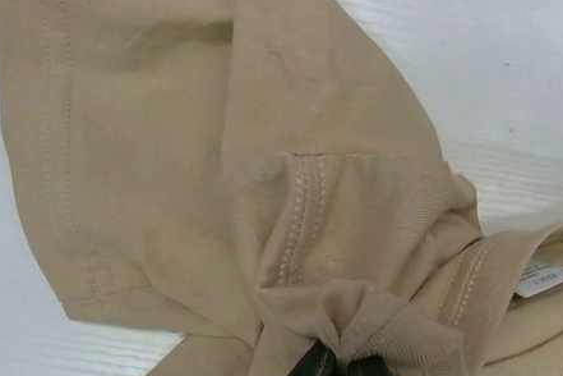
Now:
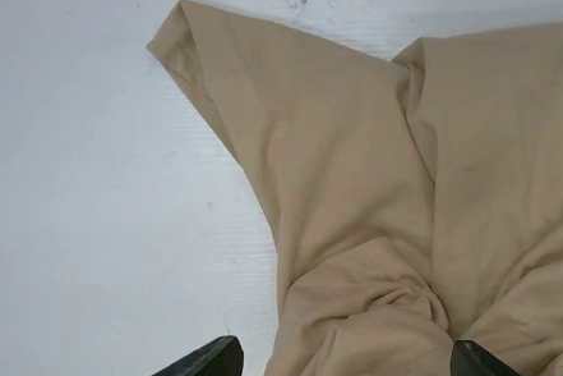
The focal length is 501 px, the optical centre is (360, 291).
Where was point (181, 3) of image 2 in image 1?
out of view
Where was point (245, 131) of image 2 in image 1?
out of view
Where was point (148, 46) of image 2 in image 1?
out of view
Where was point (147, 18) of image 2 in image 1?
out of view
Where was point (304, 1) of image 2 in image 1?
out of view
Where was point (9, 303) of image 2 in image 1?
out of view
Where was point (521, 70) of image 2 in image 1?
out of view
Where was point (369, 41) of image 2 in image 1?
out of view
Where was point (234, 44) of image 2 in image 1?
out of view
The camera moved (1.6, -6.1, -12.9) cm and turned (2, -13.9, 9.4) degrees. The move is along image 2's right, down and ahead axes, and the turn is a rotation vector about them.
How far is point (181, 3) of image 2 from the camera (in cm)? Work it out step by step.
In image 1: out of view, so can't triangulate
Estimated depth: about 29.7 cm
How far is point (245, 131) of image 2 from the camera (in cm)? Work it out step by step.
In image 1: out of view, so can't triangulate
Estimated depth: about 29.5 cm
